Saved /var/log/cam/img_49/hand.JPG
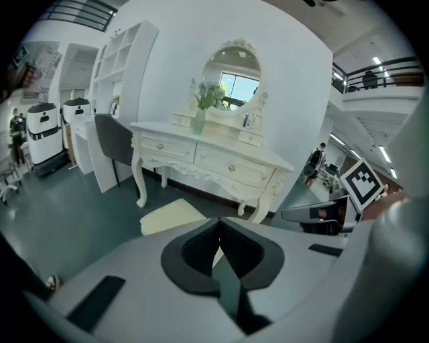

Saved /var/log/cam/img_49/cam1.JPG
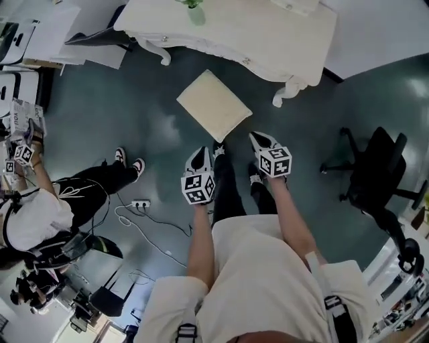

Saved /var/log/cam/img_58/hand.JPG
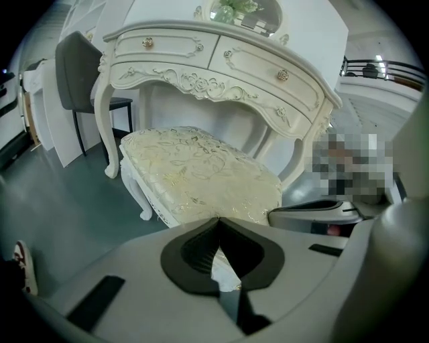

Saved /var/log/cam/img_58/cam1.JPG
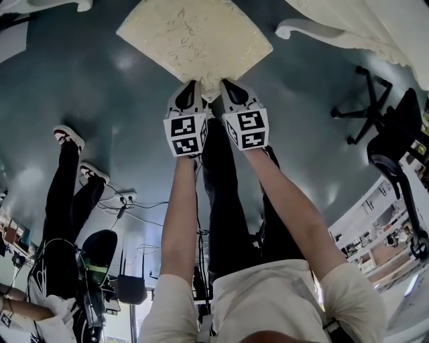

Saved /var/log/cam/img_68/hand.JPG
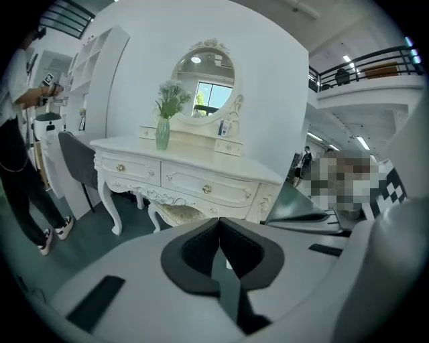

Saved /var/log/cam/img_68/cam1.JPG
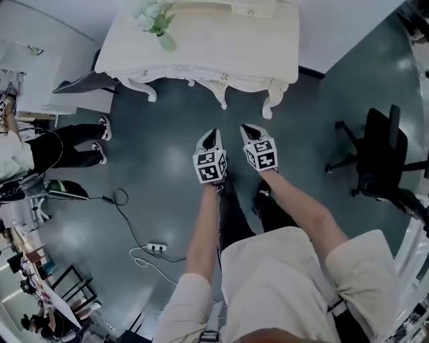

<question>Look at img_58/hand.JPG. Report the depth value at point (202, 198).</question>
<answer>About 5.0 inches.</answer>
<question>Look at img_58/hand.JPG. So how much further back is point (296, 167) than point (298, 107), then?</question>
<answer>Estimated 5.3 inches.</answer>
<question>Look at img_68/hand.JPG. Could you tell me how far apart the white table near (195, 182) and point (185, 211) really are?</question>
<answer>About 10.3 inches apart.</answer>
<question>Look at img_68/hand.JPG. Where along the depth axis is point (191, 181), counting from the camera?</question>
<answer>Roughly 15.4 inches.</answer>
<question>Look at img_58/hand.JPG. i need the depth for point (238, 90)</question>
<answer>That's 9.5 inches.</answer>
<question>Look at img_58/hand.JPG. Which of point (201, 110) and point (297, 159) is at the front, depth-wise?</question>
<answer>Pretty sure it's point (297, 159).</answer>
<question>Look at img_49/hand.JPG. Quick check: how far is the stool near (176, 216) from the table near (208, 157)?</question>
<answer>My estimate is 13.1 inches.</answer>
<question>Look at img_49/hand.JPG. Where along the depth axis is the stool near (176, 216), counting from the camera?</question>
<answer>17.6 inches from the camera.</answer>
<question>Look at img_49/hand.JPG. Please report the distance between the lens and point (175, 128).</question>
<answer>It's roughly 22.8 inches from the lens.</answer>
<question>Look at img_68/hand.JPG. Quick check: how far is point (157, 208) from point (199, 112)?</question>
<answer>Around 28.9 inches, point to point.</answer>
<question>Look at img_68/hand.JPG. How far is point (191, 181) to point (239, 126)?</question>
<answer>roughly 23.0 inches</answer>
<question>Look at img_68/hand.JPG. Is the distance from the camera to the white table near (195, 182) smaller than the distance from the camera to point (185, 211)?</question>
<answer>yes</answer>
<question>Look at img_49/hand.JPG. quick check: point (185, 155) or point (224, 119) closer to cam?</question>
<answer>Going with point (185, 155).</answer>
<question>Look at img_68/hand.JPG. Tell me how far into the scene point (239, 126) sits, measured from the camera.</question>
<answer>29.0 inches, roughly.</answer>
